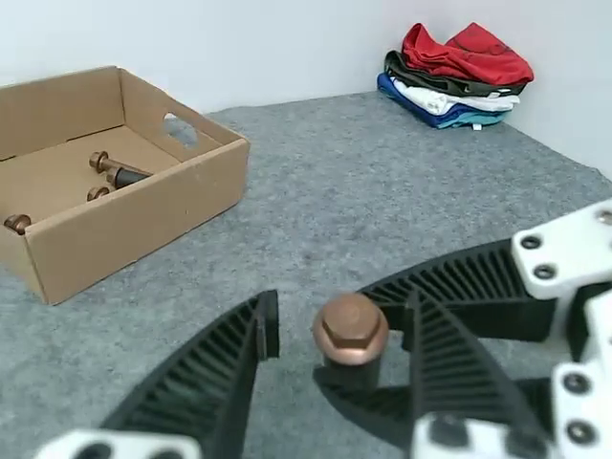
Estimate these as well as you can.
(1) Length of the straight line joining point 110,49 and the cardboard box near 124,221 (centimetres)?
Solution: Roughly 24.3 centimeters
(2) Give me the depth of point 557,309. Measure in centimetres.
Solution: Roughly 12.5 centimeters
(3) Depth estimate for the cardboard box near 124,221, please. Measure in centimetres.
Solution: Roughly 30.5 centimeters
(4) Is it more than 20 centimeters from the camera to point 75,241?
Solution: Yep
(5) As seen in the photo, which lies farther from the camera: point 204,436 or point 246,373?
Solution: Point 246,373
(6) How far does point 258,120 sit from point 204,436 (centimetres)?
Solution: Roughly 50.6 centimeters
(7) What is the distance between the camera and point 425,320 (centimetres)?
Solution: Roughly 10.8 centimeters
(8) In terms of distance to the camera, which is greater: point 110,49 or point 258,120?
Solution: Point 258,120
